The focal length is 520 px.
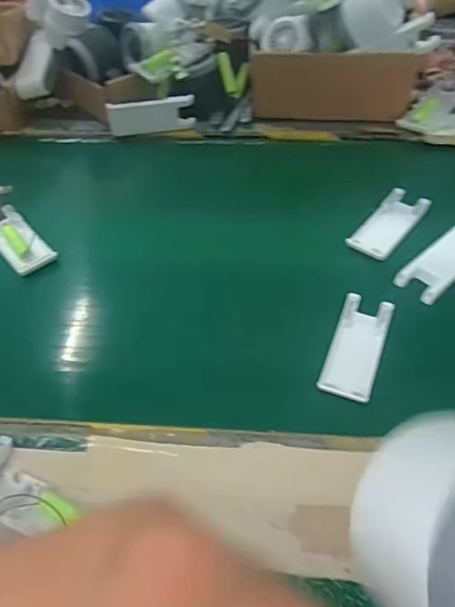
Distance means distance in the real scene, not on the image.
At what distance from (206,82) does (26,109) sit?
24.5 centimetres

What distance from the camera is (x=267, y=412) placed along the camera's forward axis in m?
0.59

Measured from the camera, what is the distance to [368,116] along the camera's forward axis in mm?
664

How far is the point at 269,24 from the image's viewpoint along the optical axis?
0.65 metres

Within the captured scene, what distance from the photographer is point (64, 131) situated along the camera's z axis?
69.2 centimetres

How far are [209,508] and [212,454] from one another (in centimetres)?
4.2

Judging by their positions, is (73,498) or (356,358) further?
(356,358)

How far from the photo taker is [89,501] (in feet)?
1.11

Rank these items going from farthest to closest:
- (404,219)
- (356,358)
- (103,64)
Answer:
(103,64) > (404,219) > (356,358)

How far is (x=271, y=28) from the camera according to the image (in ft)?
2.13

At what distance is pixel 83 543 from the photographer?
95mm

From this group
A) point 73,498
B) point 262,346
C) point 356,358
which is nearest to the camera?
point 73,498

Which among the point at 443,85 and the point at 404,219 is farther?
the point at 443,85

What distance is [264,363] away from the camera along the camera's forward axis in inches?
23.84

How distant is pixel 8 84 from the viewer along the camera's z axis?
66.8cm

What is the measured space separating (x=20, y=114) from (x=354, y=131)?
1.424ft

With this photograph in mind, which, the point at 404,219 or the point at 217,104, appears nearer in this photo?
the point at 404,219

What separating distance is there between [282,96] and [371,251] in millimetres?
269

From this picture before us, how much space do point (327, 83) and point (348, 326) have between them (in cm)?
34.7

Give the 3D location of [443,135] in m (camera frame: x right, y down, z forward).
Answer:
(0.258, -0.200, 0.634)

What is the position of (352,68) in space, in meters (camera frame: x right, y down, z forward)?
(0.149, -0.278, 0.633)

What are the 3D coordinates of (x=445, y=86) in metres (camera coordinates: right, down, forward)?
(0.286, -0.284, 0.699)

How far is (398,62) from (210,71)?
22.7 cm
